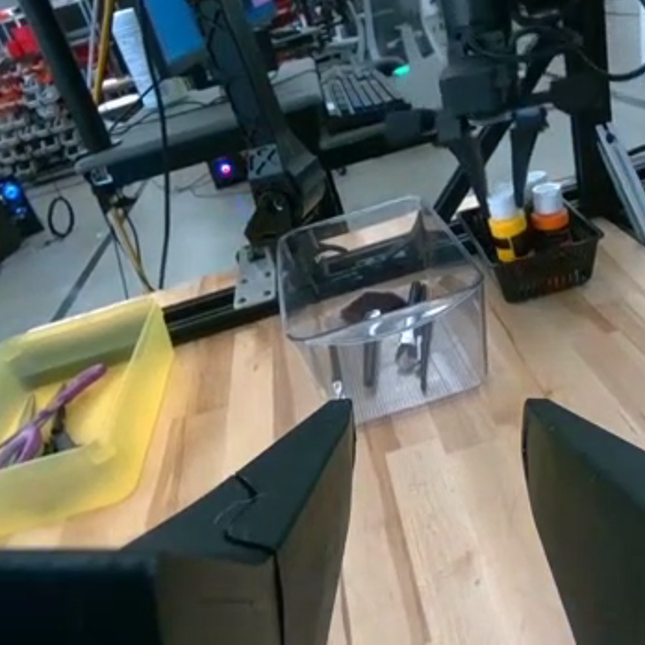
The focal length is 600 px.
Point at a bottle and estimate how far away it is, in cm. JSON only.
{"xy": [510, 227], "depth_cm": 56.0}
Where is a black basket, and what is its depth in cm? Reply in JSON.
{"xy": [551, 271], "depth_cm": 57.6}
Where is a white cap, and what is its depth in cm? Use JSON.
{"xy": [547, 193], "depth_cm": 55.7}
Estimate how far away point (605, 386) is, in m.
0.462
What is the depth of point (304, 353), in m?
0.440
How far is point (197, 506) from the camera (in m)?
0.067
